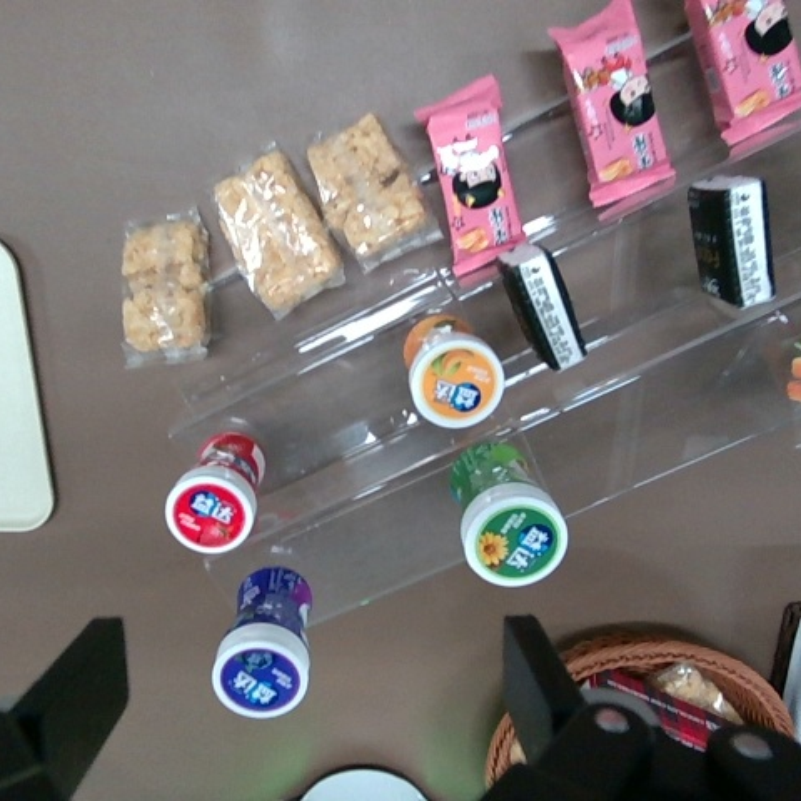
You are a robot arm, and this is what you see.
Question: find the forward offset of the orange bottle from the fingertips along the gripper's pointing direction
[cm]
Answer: 22.4 centimetres.

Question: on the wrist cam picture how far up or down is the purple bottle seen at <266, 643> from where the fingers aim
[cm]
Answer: 10.7 centimetres down.

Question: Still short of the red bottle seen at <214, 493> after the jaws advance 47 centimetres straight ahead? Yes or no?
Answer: No.

